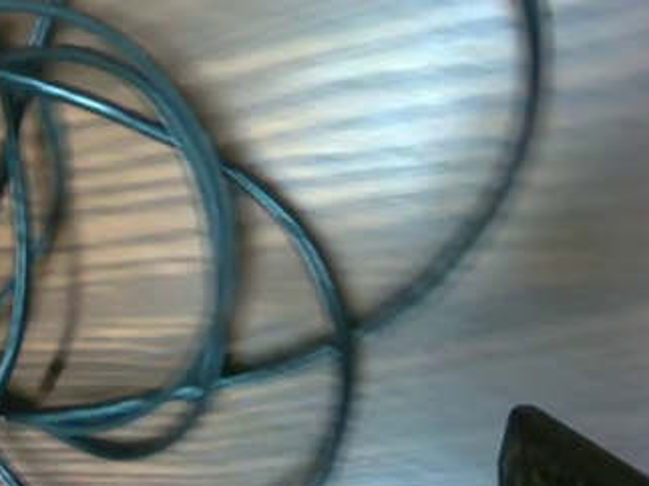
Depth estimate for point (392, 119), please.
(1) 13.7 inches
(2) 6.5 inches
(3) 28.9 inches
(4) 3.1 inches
(2)
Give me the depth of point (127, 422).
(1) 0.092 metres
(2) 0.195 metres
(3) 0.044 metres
(2)
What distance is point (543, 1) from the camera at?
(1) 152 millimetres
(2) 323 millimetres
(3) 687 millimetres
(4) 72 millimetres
(1)
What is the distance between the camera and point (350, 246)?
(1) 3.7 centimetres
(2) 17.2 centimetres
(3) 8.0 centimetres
(2)
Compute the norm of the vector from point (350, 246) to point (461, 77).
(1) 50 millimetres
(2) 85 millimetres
(1)
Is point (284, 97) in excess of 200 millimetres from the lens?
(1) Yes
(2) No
(2)
